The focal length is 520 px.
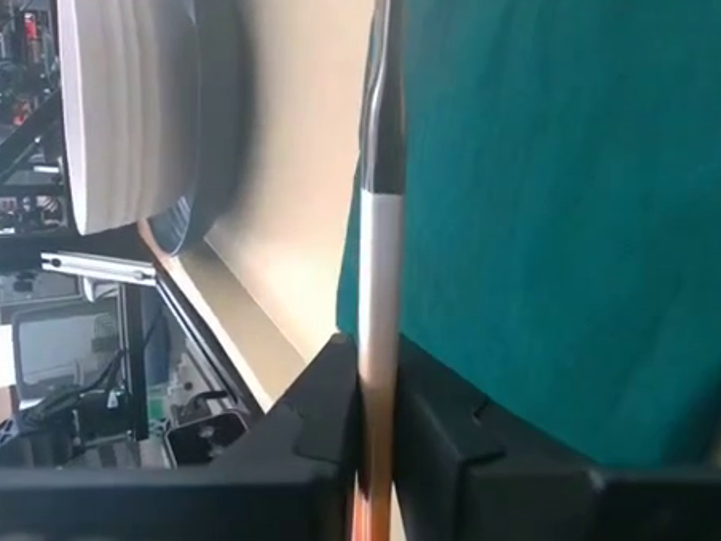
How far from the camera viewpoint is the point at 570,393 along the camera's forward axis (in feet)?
0.355

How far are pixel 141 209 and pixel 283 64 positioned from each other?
0.107m

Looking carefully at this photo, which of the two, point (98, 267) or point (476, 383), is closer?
point (476, 383)

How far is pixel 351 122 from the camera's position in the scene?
182 millimetres

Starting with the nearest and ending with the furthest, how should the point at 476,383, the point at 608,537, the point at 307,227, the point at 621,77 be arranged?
the point at 608,537
the point at 621,77
the point at 476,383
the point at 307,227

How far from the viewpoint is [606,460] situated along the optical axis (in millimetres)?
104

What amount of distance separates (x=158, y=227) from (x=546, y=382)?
278 mm

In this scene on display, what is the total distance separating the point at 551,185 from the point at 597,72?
0.022m

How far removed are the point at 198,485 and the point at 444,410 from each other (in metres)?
0.044

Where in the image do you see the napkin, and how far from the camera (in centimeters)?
(586, 224), 10.1 centimeters

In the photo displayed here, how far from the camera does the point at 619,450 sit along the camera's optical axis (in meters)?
0.102

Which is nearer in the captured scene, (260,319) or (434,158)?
(434,158)

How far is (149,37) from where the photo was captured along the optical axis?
230 mm

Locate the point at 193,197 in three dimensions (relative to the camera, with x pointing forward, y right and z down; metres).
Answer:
(0.255, -0.085, -0.037)

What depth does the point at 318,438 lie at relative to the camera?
61 millimetres

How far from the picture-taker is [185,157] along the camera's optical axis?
0.255 meters

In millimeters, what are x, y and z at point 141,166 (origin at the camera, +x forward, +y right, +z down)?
(240, -106, -50)

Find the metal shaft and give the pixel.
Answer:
(377, 272)

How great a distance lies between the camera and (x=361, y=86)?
0.175 metres
